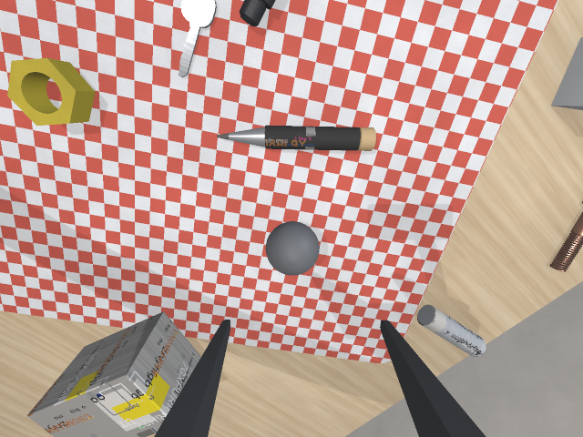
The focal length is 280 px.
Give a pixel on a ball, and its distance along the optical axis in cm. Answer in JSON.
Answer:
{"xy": [292, 248], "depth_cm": 20.5}

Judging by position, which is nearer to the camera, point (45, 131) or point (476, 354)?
point (45, 131)

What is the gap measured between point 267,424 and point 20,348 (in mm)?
278

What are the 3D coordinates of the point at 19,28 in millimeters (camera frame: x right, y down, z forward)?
(-178, -125, 186)

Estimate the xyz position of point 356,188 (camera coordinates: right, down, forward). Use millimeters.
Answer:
(53, -24, 231)

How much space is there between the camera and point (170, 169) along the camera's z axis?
222mm

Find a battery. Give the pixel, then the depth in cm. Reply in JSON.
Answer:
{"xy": [451, 330], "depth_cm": 26.2}

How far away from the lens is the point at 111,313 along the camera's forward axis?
0.274 meters

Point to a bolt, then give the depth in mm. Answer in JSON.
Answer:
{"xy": [569, 247], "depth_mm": 242}

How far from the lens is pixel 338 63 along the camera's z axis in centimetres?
19.6

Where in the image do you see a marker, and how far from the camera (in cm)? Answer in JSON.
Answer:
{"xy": [307, 137], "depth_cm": 19.9}

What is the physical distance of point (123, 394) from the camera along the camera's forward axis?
21.6cm

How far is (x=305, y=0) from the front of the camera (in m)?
0.183

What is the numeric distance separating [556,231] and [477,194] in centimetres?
8.5

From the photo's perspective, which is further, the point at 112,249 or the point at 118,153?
the point at 112,249

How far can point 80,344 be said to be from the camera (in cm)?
28.9

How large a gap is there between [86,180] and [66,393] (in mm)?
170

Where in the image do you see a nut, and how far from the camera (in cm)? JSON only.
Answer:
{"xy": [35, 94], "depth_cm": 19.2}

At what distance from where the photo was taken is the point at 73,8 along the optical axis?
0.598 feet

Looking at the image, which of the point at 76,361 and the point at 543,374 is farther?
the point at 543,374

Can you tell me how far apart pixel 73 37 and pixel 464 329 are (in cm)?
39.1

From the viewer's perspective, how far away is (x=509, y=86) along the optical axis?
20.4 cm

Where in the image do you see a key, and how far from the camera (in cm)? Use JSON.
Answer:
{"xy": [197, 20], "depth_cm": 18.3}
